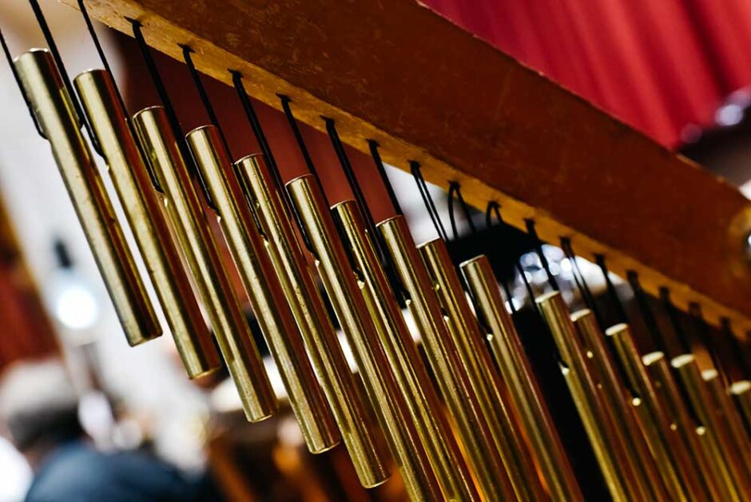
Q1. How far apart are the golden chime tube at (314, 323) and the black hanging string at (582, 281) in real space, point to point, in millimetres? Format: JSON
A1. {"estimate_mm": 174}

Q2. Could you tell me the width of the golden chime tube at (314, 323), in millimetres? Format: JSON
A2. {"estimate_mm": 10}

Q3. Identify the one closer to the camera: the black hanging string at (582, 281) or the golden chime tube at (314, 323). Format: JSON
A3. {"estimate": "golden chime tube"}

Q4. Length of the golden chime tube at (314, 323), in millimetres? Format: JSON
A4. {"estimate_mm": 114}

